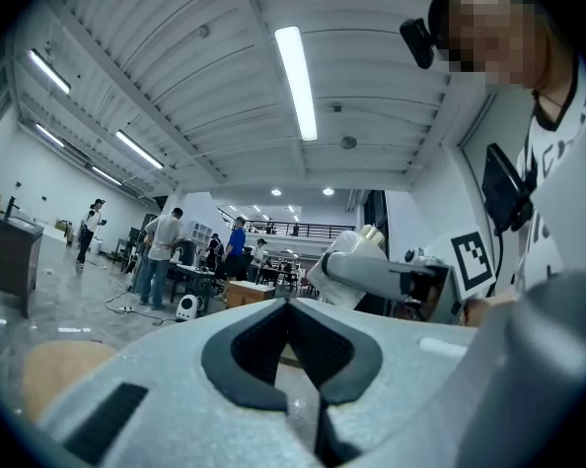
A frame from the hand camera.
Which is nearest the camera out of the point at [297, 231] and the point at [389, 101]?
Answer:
The point at [389, 101].
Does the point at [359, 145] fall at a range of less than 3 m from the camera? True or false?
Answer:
True.
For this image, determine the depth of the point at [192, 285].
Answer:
2.31 m.
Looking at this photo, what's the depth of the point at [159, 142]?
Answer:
1.92 m.
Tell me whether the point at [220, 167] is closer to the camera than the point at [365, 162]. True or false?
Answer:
False.
